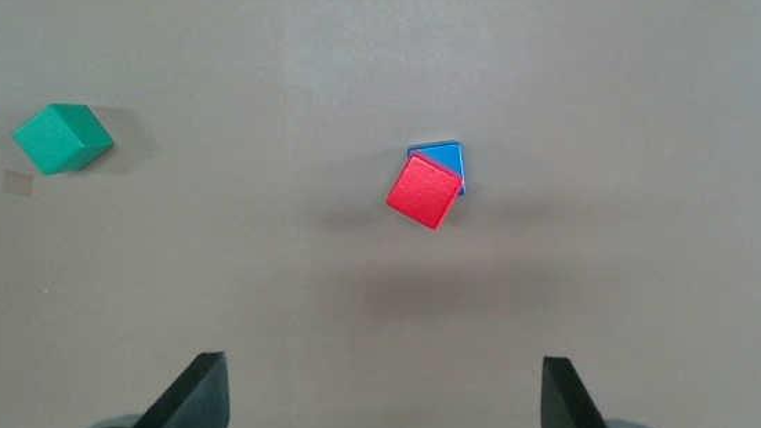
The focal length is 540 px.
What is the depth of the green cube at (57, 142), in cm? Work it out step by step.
Real size ≈ 6.8 cm
Edge pixels: (33, 161), (93, 115)
Size in the image = sqrt((93 - 33)^2 + (161 - 115)^2) = 76 px
Distance = focal length * real size / size in the image = 540 * 6.8 / 76 = 48.3 cm
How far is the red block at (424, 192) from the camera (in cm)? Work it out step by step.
Real size ≈ 5.1 cm
Edge pixels: (410, 217), (440, 165)
Size in the image = sqrt((440 - 410)^2 + (217 - 165)^2) = 60 px
Distance = focal length * real size / size in the image = 540 * 5.1 / 60 = 45.9 cm
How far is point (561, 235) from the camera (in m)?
0.56
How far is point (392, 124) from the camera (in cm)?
54.0
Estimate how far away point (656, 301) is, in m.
0.56
